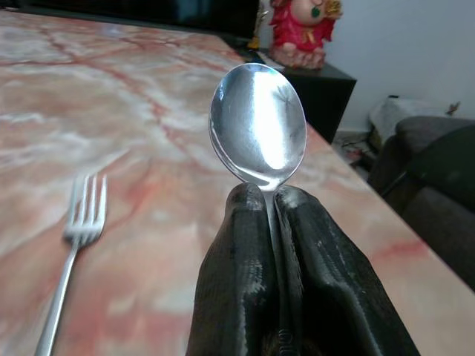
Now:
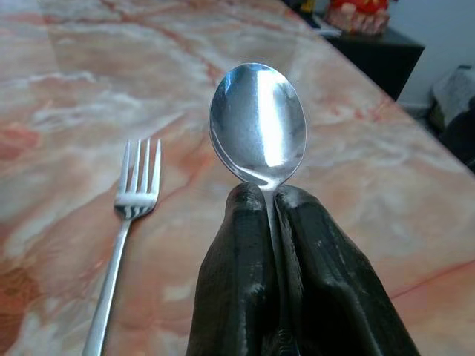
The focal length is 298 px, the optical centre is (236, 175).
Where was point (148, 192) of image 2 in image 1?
[94, 223]
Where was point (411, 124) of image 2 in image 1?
[330, 151]
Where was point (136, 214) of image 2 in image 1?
[83, 243]
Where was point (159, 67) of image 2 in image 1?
[107, 108]
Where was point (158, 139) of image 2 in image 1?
[104, 175]
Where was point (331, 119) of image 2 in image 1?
hidden
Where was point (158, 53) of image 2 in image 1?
[107, 93]
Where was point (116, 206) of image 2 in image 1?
[63, 237]
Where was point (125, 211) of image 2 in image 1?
[73, 241]
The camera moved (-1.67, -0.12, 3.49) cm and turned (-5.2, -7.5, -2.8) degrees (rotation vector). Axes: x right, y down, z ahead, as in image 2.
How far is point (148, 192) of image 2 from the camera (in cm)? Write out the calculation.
Same point in image 1: (94, 223)
Lens distortion: small
With the camera's turn undone = (94, 223) rotated by (5.2, 7.5, 2.8) degrees = (139, 188)
Shift in x = 139 - 148 = -9 px, too small to triangulate
Depth ~ 17.7 cm
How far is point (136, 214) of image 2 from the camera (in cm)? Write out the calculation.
Same point in image 1: (83, 243)
Lens distortion: small
With the camera's turn undone = (83, 243) rotated by (5.2, 7.5, 2.8) degrees = (129, 206)
Shift in y = 206 - 214 = -8 px, too small to triangulate
Depth ~ 16.4 cm
